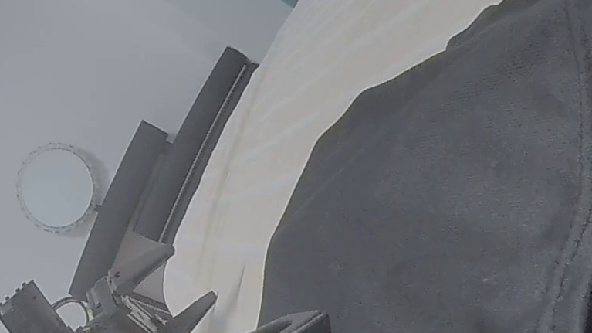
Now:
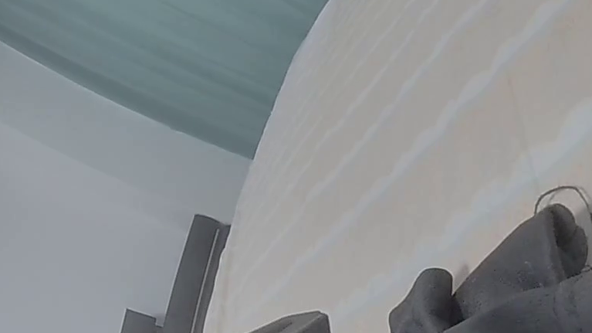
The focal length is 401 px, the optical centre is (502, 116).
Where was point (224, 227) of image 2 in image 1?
[251, 64]
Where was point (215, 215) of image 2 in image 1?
[246, 52]
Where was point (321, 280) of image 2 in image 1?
[373, 55]
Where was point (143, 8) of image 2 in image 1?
out of view
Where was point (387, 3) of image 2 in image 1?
out of view
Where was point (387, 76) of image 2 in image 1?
out of view
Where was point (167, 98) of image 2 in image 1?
out of view
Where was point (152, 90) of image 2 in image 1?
out of view
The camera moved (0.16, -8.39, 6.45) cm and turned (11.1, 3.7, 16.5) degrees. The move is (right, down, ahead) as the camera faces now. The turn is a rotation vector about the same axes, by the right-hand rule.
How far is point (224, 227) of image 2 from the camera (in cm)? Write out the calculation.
Same point in image 1: (251, 64)
Lens distortion: too large to triangulate
Depth ≈ 205.0 cm
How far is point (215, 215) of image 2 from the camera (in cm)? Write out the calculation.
Same point in image 1: (246, 52)
Lens distortion: too large to triangulate
Depth ≈ 201.5 cm
